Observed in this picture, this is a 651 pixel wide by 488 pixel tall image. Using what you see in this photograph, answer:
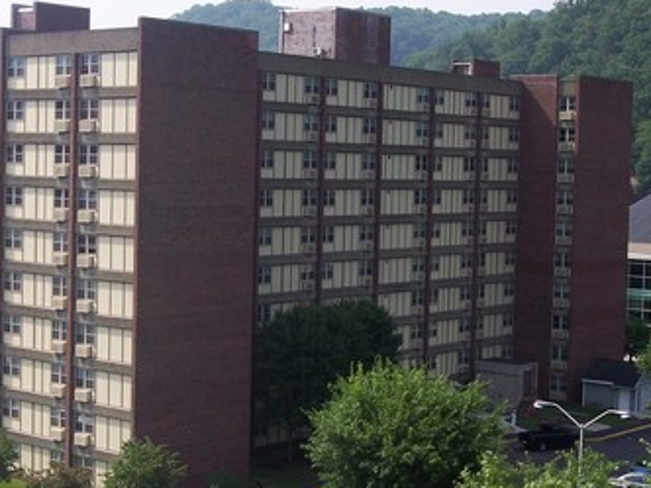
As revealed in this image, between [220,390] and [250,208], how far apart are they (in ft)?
30.5

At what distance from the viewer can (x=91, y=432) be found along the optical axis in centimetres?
5926

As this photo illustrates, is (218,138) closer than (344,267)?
Yes

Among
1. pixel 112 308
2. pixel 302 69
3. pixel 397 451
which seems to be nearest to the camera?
pixel 397 451

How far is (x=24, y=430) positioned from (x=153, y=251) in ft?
41.9

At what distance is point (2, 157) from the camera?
63512mm

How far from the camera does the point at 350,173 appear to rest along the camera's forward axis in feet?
241

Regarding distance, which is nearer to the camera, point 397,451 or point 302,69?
point 397,451

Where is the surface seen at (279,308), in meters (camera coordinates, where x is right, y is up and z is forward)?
(-2.56, -3.57, 68.49)

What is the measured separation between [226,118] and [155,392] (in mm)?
14045

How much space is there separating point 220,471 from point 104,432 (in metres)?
6.10

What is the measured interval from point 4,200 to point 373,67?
2386 cm

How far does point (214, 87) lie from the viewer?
199ft

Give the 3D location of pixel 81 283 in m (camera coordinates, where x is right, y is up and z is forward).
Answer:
(-11.93, -1.92, 59.76)

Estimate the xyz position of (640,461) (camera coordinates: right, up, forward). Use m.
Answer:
(17.63, -12.24, 71.67)

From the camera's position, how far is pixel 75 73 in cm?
6020

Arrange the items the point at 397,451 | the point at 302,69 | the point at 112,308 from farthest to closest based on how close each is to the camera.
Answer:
the point at 302,69 → the point at 112,308 → the point at 397,451

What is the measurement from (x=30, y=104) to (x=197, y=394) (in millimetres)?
17146

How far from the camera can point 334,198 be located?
237ft

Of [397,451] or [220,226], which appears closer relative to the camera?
[397,451]

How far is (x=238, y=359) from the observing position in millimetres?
62158

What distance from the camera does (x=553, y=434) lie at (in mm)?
73712

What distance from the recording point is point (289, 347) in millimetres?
64251
